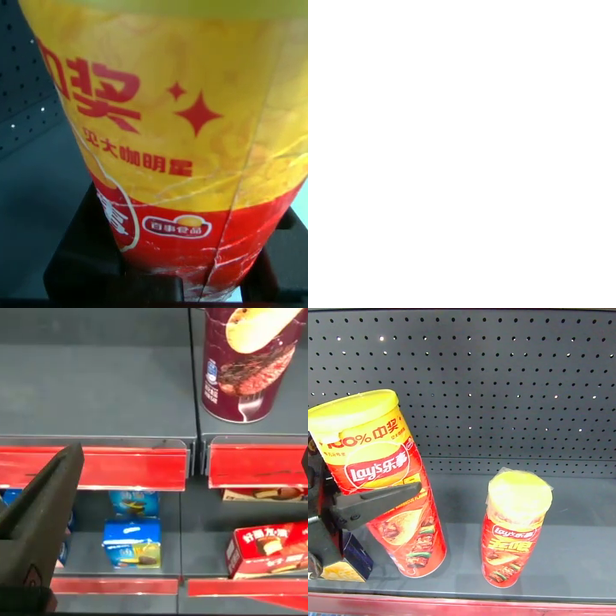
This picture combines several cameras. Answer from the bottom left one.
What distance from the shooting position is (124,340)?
1.079 ft

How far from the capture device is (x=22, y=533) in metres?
0.082

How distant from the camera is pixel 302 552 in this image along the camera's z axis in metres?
0.466

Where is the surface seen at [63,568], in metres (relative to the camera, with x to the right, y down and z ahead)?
(-0.171, 0.203, 0.555)

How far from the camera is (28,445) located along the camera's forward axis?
24.7 cm

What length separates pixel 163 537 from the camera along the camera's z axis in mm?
588

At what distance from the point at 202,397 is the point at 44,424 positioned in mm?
138

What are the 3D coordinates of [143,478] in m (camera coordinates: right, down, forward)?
(-0.008, 0.014, 0.244)

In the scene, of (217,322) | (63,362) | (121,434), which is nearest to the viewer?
(217,322)

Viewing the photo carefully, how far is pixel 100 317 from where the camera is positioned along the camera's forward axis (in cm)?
36.5

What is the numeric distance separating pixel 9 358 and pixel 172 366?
0.175 meters

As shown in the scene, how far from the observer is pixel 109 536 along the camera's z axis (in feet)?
1.570

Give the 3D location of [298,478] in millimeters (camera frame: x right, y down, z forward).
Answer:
(124, 14, 238)

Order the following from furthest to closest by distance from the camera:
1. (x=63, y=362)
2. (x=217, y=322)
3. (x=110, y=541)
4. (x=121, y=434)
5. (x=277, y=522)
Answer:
(x=277, y=522), (x=110, y=541), (x=63, y=362), (x=121, y=434), (x=217, y=322)

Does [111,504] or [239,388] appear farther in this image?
[111,504]

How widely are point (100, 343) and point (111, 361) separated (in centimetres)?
4.1

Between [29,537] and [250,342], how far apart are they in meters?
0.173

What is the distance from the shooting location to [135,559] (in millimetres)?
516

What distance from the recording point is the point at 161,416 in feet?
0.818

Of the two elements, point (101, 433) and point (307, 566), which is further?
point (307, 566)

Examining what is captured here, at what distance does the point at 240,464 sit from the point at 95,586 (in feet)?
1.446
